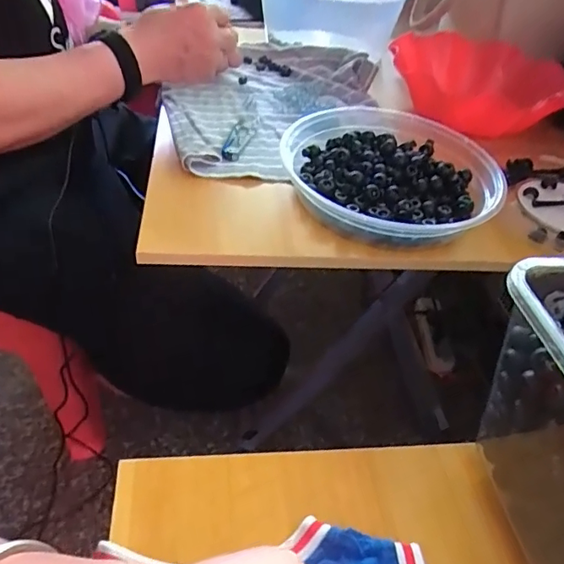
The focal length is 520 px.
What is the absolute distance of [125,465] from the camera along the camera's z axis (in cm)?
32.4

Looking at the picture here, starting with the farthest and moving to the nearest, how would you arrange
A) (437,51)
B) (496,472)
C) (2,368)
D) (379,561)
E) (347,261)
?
(2,368)
(437,51)
(347,261)
(496,472)
(379,561)

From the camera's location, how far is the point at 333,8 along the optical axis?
0.979 m

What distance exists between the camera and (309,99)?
72.3cm

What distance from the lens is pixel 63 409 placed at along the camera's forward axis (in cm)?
64.2

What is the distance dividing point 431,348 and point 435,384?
8.0 cm

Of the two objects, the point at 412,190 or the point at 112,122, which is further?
the point at 112,122

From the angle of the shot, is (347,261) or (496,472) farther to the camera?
(347,261)

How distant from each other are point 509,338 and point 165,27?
51.4cm

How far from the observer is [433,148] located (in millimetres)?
603

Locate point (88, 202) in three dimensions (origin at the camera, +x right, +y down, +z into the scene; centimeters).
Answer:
(-26.3, -10.8, 71.2)

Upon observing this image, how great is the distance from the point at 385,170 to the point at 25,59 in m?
0.370

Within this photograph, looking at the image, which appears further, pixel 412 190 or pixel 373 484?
pixel 412 190

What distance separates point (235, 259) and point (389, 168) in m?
0.204

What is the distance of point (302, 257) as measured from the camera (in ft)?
1.461

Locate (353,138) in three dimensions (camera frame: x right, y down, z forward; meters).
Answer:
(0.078, -0.157, 0.572)

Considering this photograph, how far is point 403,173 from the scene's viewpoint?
536mm

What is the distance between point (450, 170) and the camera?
0.544 m

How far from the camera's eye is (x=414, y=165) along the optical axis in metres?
0.547

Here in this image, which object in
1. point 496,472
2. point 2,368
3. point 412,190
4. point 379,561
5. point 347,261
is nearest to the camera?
point 379,561

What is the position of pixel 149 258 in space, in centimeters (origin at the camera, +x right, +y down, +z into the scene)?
(-10.7, -1.9, 42.3)

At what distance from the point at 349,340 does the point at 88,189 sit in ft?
1.412

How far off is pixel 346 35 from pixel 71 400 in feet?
2.856
